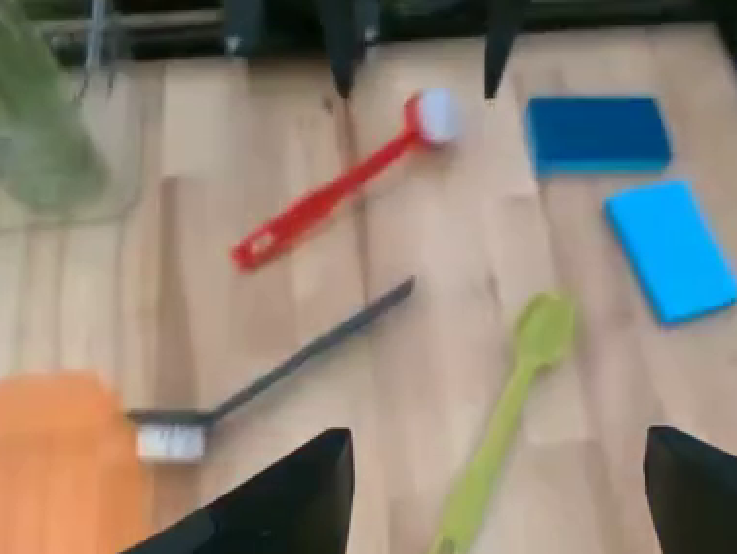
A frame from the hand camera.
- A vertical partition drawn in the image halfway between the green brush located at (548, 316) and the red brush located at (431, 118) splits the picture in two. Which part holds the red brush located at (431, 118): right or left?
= left
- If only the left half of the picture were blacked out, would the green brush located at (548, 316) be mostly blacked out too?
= no
